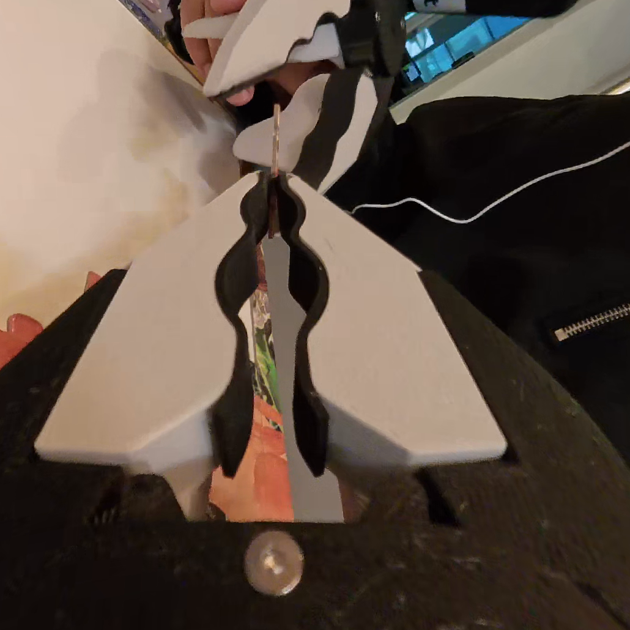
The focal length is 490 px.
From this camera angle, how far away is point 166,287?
0.298 feet

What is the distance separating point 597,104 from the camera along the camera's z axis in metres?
0.348

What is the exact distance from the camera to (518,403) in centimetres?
7.7

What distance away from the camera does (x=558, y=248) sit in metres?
0.315

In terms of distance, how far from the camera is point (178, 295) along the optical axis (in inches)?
3.51

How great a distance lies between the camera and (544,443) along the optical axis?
0.238 ft

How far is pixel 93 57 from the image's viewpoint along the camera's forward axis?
217 mm

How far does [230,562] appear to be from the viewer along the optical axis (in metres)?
0.056
